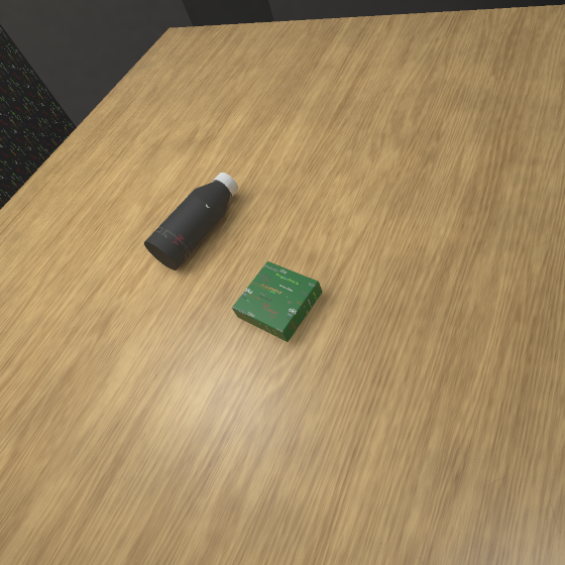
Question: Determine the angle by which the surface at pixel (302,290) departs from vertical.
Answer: 90°

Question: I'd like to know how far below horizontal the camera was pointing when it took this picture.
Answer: 51°

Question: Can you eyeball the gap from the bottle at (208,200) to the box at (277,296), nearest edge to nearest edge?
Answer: 4in

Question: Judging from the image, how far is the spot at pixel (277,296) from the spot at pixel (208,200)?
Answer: 6in

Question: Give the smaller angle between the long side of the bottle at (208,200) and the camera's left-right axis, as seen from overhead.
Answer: 54°

